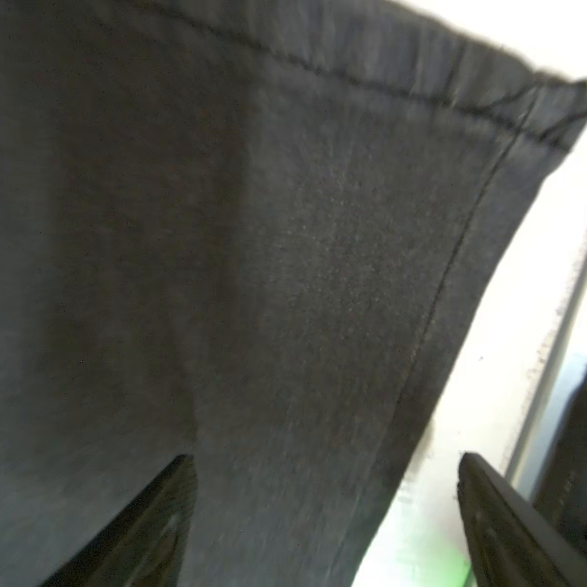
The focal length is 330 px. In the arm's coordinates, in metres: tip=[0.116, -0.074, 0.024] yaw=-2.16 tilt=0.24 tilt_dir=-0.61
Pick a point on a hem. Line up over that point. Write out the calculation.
Hem: pixel (406, 76)
Spot straight below the gripper: (320, 437)
Gap right in the image ≈ 0.022 m
Gap up in the image ≈ 0.100 m
Image right, in the arm's axes = (cos(yaw), sin(yaw)) = (cos(-2.16), sin(-2.16)) = (-0.556, -0.831)
Image up, in the arm's axes = (-sin(yaw), cos(yaw)) = (0.831, -0.556)
Move = gap right * image right + gap up * image up = 0.022 * (-0.556, -0.831) + 0.100 * (0.831, -0.556) = (0.071, -0.074) m
Target = tip + move = (0.116, -0.074) + (0.071, -0.074) = (0.187, -0.148) m
Length of the move = sqrt(0.071^2 + (-0.074)^2) = 0.103 m
Lined up already (within 0.02 m)? 0.103 >= 0.02, so no
